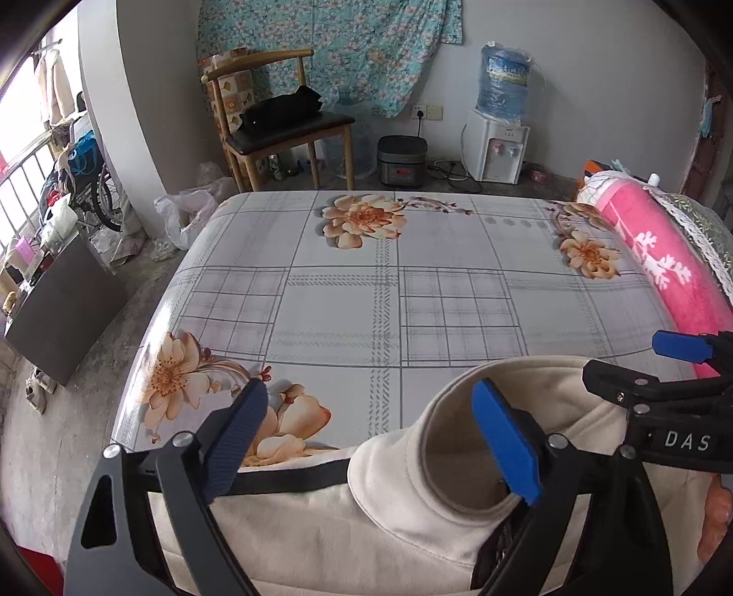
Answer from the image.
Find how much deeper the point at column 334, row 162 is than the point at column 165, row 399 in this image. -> 1.136 m
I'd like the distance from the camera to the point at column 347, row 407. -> 0.176 m
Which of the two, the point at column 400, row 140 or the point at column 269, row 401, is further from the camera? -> the point at column 400, row 140
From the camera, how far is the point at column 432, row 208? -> 0.313 m
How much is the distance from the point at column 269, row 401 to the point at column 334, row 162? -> 1.401 m
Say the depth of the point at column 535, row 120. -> 1.139 m
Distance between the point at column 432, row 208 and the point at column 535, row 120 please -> 1.562 m
